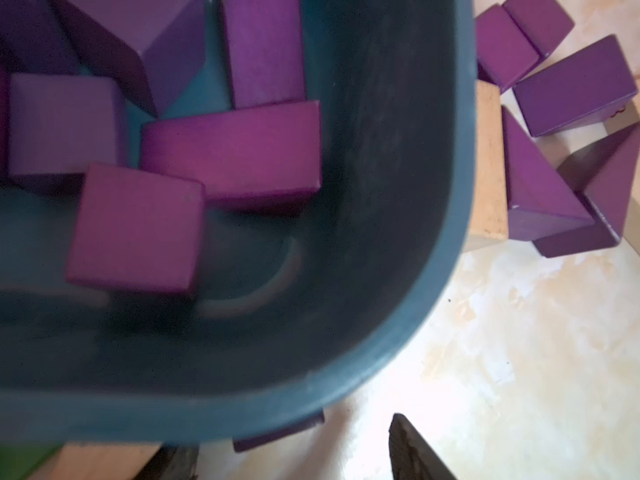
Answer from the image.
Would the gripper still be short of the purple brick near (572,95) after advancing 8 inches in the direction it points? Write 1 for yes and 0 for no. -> 0
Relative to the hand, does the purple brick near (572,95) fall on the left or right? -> right
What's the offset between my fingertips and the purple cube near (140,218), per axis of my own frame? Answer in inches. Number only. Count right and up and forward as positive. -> [-1.5, 2.4, 0.4]
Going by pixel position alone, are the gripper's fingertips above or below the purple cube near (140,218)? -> below
